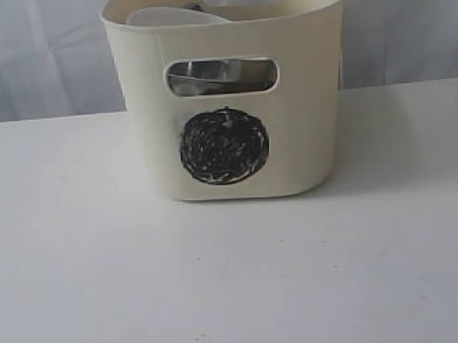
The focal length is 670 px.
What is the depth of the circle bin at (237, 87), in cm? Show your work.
Physical span: about 15.7 cm
Edges: (120, 80), (339, 68)
Span in pixels = sqrt((339 - 120)^2 + (80 - 68)^2) = 219 px
Distance from the camera = focal length * physical span / span in pixels = 670 * 15.7 / 219 = 48.0 cm
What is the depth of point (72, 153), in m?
0.642
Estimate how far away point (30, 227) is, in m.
0.527
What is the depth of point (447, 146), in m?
0.577
